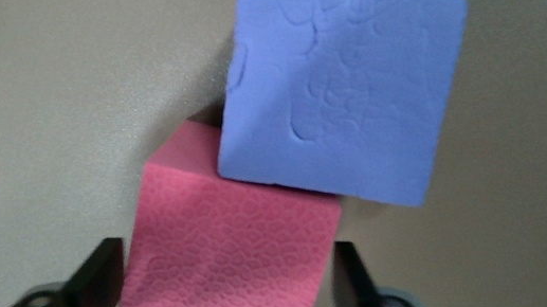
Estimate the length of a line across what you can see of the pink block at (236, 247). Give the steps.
Actual size ~ 5.9 cm
Endpoints: (135, 222), (325, 270)
Apparent size = sqrt((325 - 135)**2 + (270 - 222)**2) = 196 px
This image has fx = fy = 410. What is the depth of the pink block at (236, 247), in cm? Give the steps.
Distance from the camera = focal length * actual size / apparent size = 410 * 5.9 / 196 = 12.3 cm
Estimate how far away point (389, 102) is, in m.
0.112
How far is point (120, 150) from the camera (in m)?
0.181
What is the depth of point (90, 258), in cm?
13.5
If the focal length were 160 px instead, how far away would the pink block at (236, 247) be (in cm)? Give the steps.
Distance from the camera = focal length * actual size / apparent size = 160 * 5.9 / 196 = 4.8 cm
